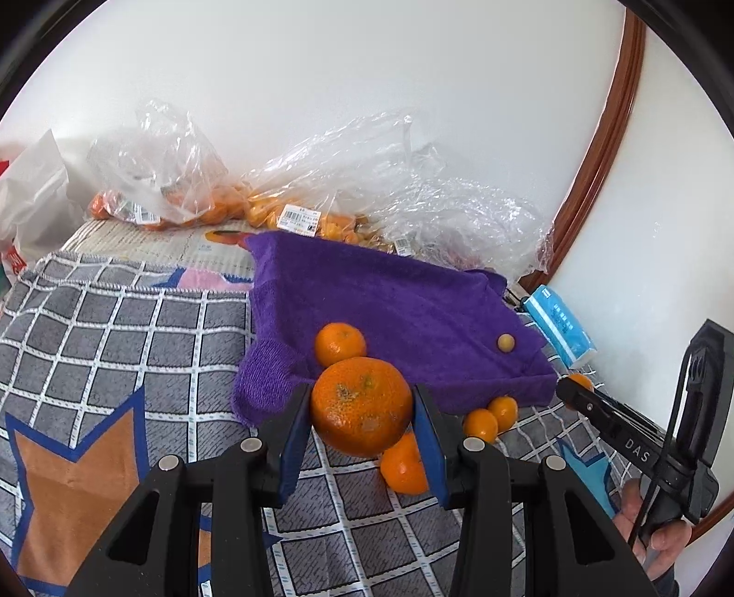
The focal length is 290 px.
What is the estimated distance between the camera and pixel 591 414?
0.147 meters

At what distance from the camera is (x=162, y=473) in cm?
5.2

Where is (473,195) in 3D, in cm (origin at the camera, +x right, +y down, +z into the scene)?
(15.3, -15.0, 37.2)

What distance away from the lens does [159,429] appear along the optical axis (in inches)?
4.87

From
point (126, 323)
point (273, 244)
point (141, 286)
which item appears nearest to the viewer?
point (126, 323)

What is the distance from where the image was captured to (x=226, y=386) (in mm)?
166

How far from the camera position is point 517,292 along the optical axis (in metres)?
0.599

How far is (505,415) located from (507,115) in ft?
1.800

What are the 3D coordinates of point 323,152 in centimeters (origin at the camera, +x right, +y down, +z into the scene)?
(-5.9, -20.4, 35.8)

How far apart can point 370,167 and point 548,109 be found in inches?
18.28

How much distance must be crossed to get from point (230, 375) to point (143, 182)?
0.773 ft

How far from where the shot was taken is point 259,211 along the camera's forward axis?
1.197 feet

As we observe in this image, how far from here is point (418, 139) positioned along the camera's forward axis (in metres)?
0.443

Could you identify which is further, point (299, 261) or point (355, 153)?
point (355, 153)

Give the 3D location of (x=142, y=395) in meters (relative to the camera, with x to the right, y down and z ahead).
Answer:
(-0.147, 0.060, 0.135)

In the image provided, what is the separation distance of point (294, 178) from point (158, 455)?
1.184 ft

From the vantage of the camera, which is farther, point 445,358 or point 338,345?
point 445,358

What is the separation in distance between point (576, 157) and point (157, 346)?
0.889 m

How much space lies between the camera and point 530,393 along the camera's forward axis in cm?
26.4

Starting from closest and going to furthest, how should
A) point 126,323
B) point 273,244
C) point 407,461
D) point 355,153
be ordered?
point 407,461, point 126,323, point 273,244, point 355,153

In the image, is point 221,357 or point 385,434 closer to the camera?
point 385,434

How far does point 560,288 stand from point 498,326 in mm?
434

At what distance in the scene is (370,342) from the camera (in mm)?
264
